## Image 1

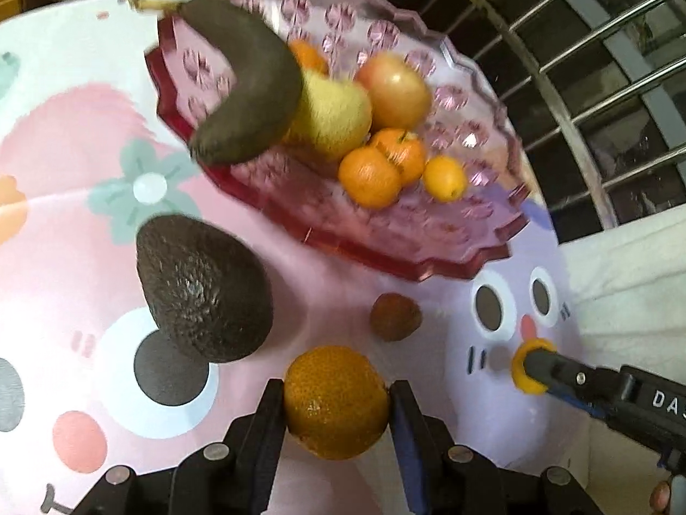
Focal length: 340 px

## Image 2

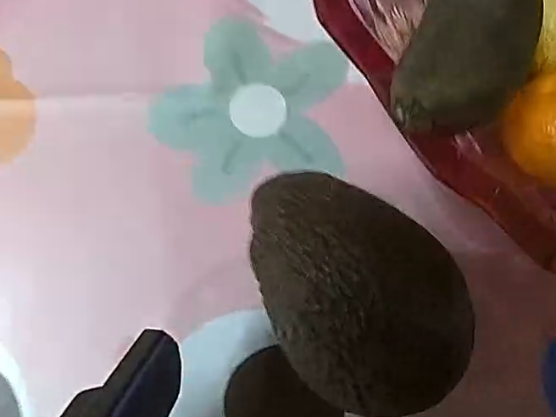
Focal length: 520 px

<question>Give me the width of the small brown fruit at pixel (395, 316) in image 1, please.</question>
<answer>32 mm.</answer>
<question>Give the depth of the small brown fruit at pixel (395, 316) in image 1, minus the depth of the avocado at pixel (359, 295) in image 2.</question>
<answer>67 mm.</answer>
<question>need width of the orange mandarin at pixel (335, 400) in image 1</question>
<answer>34 mm.</answer>
